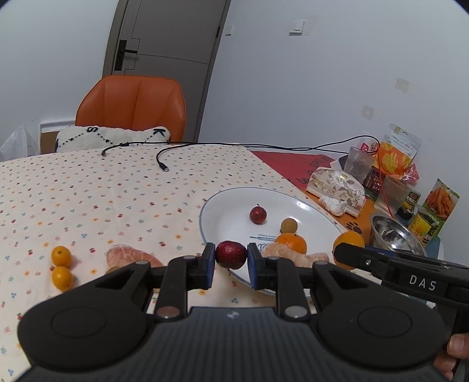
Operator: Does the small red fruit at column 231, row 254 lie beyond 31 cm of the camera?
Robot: no
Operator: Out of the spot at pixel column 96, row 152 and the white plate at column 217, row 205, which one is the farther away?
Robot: The spot at pixel column 96, row 152.
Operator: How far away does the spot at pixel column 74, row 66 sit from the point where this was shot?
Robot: That's 101.7 cm.
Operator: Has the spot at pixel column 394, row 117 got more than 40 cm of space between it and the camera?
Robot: yes
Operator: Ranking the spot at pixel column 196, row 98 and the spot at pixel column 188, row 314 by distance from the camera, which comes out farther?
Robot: The farther one is the spot at pixel column 196, row 98.
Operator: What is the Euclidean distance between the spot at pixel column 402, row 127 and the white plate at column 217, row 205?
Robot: I'd say 78.8 cm.
